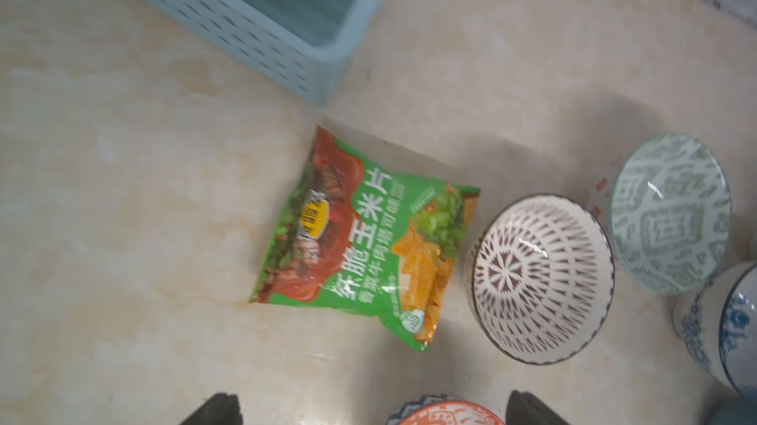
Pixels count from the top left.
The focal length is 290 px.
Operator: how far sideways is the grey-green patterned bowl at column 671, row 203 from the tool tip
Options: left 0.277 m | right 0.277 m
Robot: right 0.277 m
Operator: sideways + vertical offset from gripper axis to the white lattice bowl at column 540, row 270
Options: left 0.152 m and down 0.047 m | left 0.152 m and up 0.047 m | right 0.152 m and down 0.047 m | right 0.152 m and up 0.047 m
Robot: right 0.152 m and down 0.047 m
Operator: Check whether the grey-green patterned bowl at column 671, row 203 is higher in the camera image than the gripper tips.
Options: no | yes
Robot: yes
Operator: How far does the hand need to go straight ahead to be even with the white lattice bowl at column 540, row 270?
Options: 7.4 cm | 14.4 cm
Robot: 14.4 cm
